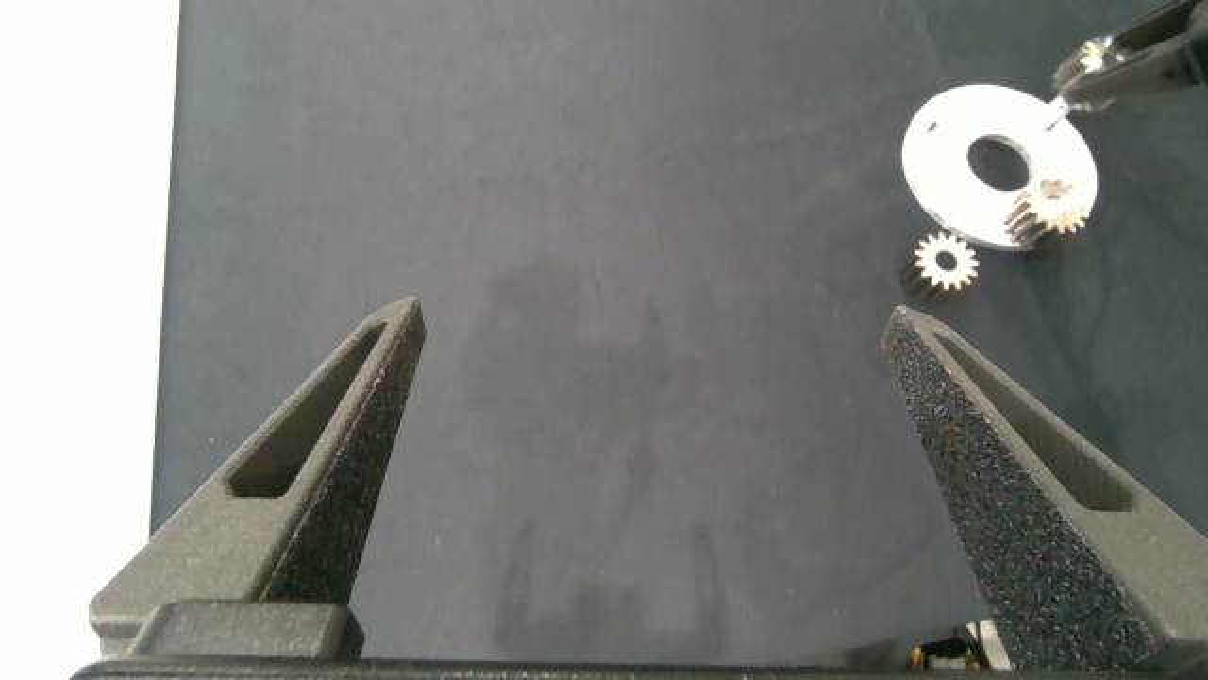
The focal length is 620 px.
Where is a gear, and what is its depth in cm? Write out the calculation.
Position in the image: (940, 271)
Edge pixels: (908, 264), (976, 264)
Apparent size = 976 − 908 = 68 px
Real size ≈ 4.5 cm
Distance from the camera = focal length × real size / apparent size = 620 × 4.5 / 68 = 41.0 cm
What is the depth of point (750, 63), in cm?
48.9
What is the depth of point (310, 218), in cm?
43.7
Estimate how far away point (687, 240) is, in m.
0.437
